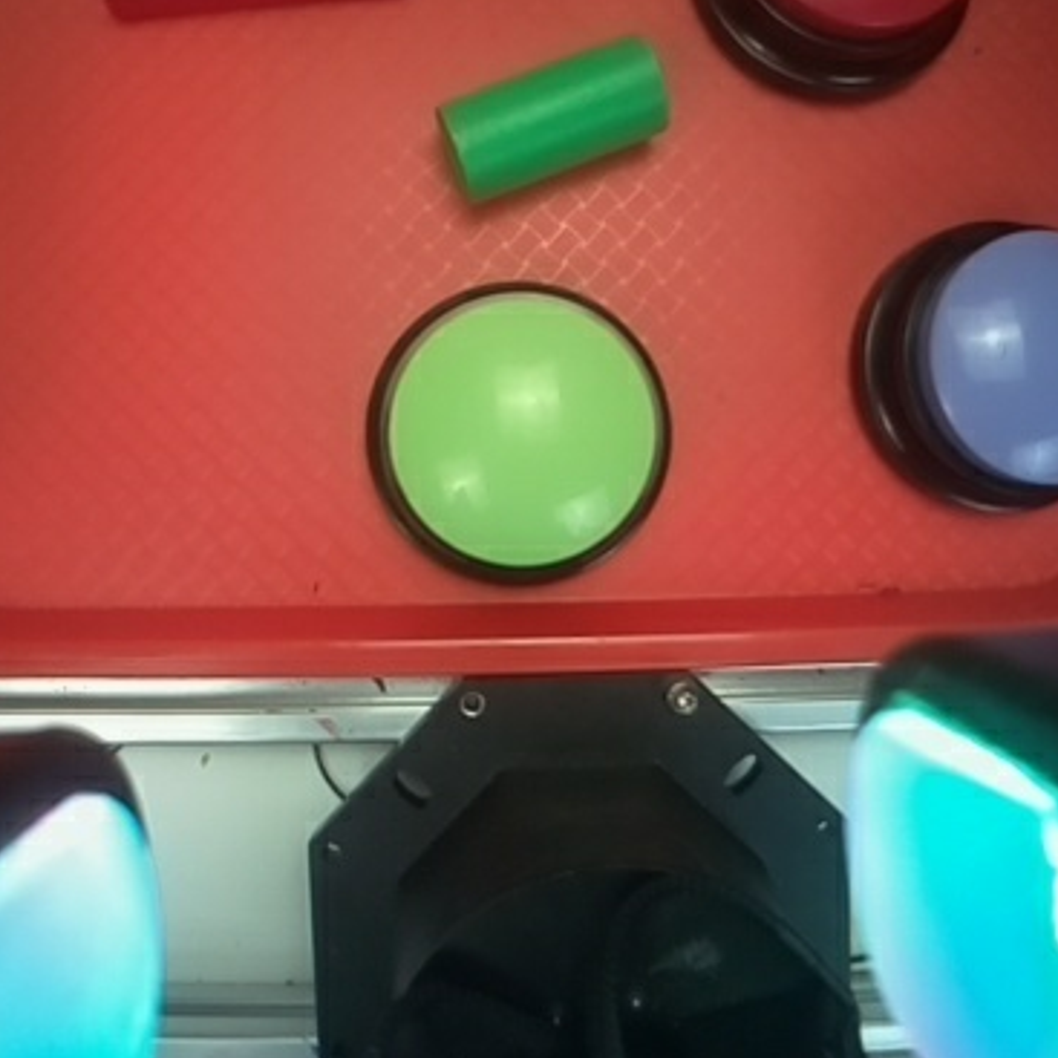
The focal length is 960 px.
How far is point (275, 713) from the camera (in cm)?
27.6
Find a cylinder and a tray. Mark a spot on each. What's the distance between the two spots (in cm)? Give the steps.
Cylinder: at (554, 116), depth ≈ 26.2 cm
Tray: at (73, 462), depth ≈ 28.0 cm
Difference across the image ≈ 17.2 cm
Depth difference = 28.0 − 26.2 = 1.8 cm
Straight-line distance = √(difference across the image² + depth difference²) = √(17.2² + 1.8²) = 17.3 cm
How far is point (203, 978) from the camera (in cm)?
27.4
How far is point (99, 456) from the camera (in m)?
0.280
